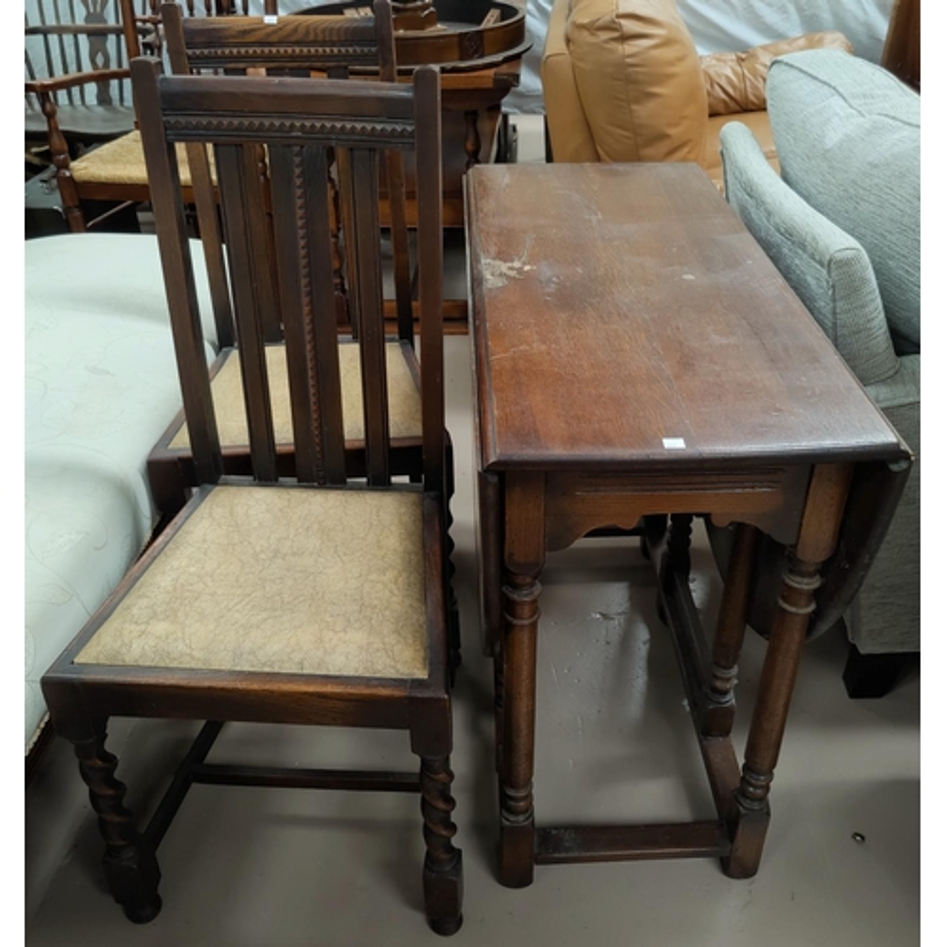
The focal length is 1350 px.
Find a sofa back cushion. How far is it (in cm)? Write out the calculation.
Pixel: (858, 167)
Edges: (813, 53), (919, 349)
Size in the image = sqrt((919 - 813)^2 + (349 - 53)^2) = 314 px
Real size: about 44.9 cm
Distance = focal length * real size / size in the image = 1350 * 44.9 / 314 = 193.0 cm
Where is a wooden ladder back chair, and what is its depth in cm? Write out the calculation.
Pixel: (271, 536)
Edges: (150, 915), (309, 82)
Size in the image = sqrt((309 - 150)^2 + (915 - 82)^2) = 848 px
Real size: about 104.2 cm
Distance = focal length * real size / size in the image = 1350 * 104.2 / 848 = 165.9 cm
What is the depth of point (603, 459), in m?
1.458
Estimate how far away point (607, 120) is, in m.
2.612
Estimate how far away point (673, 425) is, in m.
1.492
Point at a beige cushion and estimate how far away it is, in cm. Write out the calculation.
Pixel: (281, 589)
Edges: (76, 658), (421, 567)
Size in the image = sqrt((421 - 76)^2 + (658 - 567)^2) = 357 px
Real size: about 44.0 cm
Distance = focal length * real size / size in the image = 1350 * 44.0 / 357 = 166.4 cm
